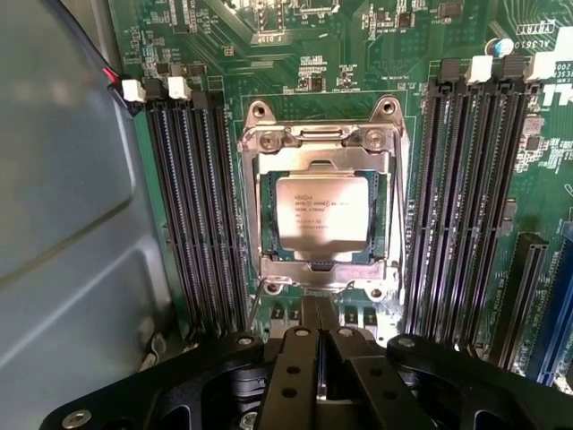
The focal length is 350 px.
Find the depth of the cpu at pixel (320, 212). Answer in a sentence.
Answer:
In camera coordinates, the cpu at pixel (320, 212) has a depth of 6.5 inches.
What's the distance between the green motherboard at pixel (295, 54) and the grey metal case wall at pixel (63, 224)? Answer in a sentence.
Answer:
Taking depth into account, the green motherboard at pixel (295, 54) and the grey metal case wall at pixel (63, 224) are 4.5 inches apart.
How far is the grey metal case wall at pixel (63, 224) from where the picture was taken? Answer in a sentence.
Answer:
The camera's distance to the grey metal case wall at pixel (63, 224) comes out to 5.2 inches.
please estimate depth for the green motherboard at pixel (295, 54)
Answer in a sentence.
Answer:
From the look of it, the green motherboard at pixel (295, 54) is 5.8 inches from the camera.
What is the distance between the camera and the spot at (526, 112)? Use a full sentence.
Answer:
The camera's distance to the spot at (526, 112) comes out to 5.5 inches.
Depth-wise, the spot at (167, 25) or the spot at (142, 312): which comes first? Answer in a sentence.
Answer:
Of the spot at (167, 25) and the spot at (142, 312), the shallower in depth is the spot at (167, 25).
